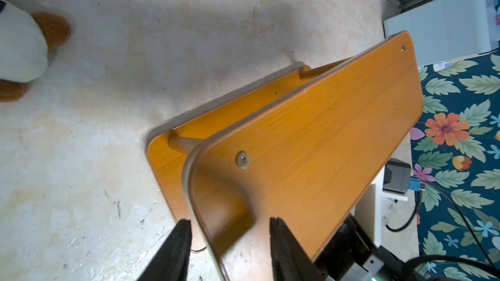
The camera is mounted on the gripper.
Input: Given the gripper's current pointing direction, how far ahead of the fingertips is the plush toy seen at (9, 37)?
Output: About 0.086 meters along the axis.
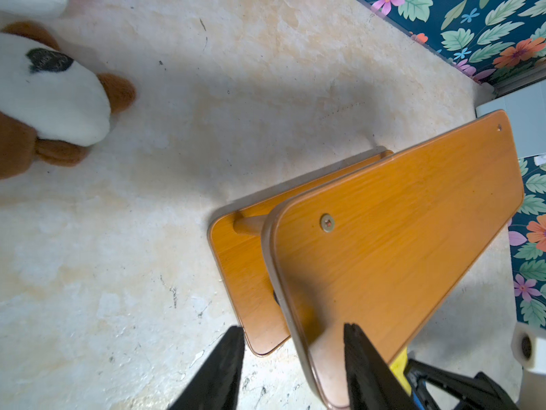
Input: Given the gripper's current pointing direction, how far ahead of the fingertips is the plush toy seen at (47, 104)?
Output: About 0.093 meters along the axis.
